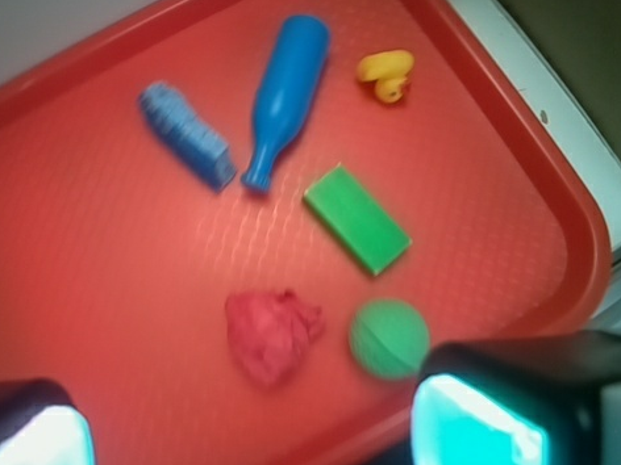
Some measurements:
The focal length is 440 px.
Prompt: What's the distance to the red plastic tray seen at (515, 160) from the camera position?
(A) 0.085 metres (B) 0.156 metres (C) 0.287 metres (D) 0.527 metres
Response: C

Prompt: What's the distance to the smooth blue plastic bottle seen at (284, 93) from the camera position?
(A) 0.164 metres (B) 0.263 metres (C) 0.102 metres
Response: B

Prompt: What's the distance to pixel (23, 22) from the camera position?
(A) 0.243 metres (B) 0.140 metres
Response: A

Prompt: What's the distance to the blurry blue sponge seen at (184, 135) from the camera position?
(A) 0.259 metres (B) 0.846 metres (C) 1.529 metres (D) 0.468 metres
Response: A

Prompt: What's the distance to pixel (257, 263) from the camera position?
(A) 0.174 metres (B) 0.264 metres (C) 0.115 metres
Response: B

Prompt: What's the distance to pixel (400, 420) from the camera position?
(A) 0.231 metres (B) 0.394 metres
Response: A

